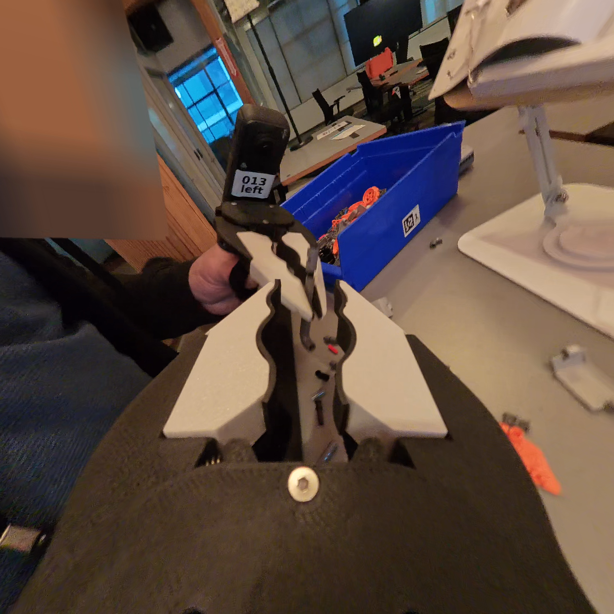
- Which is nearer in depth, the surface at (540, 438) or the surface at (23, 522)? Answer in a sentence.
- That's the surface at (23, 522).
- Which is nearer in depth, the surface at (28, 476) or the surface at (278, 397)? Answer in a sentence.
- That's the surface at (28, 476).
- Which is nearer in depth, the surface at (224, 473) or the surface at (241, 159)? Answer in a sentence.
- That's the surface at (224, 473).
- The surface at (555, 77) is how far from the camera? Tell me briefly.
- Around 17.8 centimeters.
